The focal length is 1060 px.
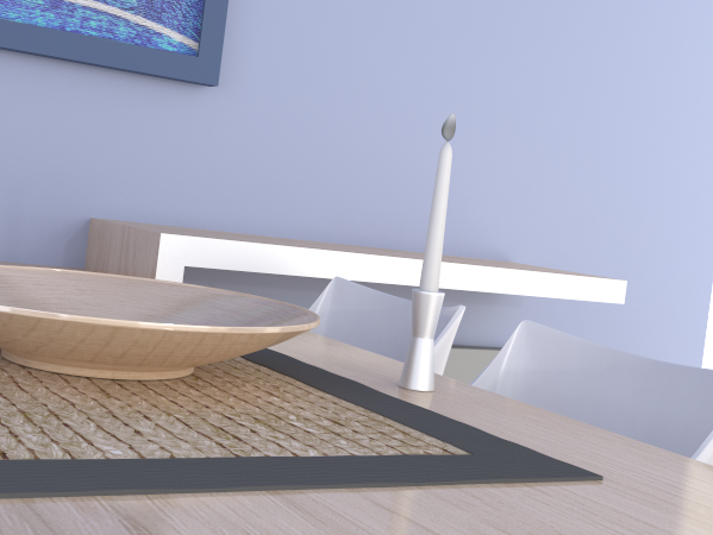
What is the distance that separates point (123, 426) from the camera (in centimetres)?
91

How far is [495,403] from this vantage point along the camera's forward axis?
4.25 ft

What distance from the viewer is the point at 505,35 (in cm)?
306

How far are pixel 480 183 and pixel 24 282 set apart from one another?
6.26 feet

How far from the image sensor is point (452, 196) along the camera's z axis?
3.03 meters

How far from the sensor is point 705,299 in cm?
363

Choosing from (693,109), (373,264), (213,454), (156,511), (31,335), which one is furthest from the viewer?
(693,109)

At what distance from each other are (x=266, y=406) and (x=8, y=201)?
150 centimetres

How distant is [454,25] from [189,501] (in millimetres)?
2431

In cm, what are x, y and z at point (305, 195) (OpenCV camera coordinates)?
(-14, -19, 278)

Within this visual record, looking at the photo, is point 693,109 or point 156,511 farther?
point 693,109

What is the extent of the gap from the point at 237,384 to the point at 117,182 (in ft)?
4.70

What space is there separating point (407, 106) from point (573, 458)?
78.1 inches

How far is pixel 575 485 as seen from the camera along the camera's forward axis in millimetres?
920

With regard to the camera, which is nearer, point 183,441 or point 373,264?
point 183,441

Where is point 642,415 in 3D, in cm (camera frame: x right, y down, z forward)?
(41, 21, 153)

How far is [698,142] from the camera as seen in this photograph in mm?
3531

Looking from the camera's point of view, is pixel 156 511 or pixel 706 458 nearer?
pixel 156 511

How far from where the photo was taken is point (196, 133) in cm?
260

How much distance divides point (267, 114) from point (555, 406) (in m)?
1.32

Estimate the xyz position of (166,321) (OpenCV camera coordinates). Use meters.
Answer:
(-0.25, 0.07, 1.35)

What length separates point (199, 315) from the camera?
1.37 meters

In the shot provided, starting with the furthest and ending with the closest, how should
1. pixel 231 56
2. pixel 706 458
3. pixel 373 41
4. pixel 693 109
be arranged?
pixel 693 109
pixel 373 41
pixel 231 56
pixel 706 458
